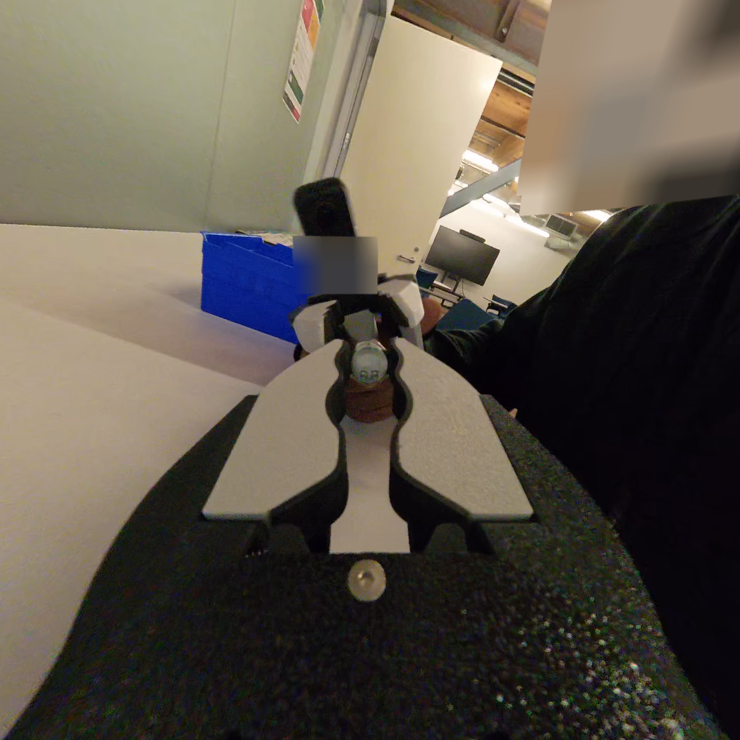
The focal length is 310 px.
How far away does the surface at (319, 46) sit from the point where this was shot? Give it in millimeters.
1408 mm
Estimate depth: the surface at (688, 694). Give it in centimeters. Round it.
4 cm
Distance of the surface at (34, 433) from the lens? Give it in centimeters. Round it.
18 cm
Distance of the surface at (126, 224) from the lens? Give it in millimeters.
669 mm
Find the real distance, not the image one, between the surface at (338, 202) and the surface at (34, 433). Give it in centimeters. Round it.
25 cm
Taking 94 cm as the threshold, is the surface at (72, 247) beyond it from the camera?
no
